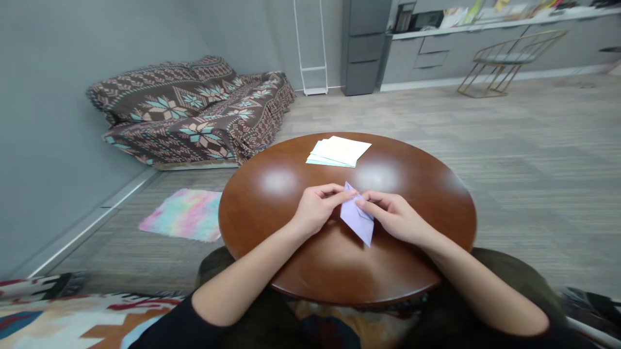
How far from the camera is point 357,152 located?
1.575 feet

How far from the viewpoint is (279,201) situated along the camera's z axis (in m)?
0.366

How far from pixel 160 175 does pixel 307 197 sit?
6.819 ft

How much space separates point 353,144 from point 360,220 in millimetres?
357

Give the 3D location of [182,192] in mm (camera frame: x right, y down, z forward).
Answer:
(-1151, 194, 1312)

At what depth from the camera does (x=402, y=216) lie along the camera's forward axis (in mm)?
212

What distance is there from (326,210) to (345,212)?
3.7 cm

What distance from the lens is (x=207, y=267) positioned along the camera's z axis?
0.314 metres

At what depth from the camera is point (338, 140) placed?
53.9 centimetres

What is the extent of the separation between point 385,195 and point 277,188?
0.261 metres

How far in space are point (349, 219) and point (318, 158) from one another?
0.286m

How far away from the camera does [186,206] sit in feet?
3.862

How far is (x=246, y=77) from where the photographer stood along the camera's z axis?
2.836 m

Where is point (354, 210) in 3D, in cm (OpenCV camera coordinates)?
(6.2, 7.5, 24.8)

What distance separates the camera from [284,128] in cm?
204.6

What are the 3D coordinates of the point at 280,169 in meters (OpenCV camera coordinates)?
(-0.110, -0.024, 0.458)

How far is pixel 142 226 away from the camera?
1112 millimetres
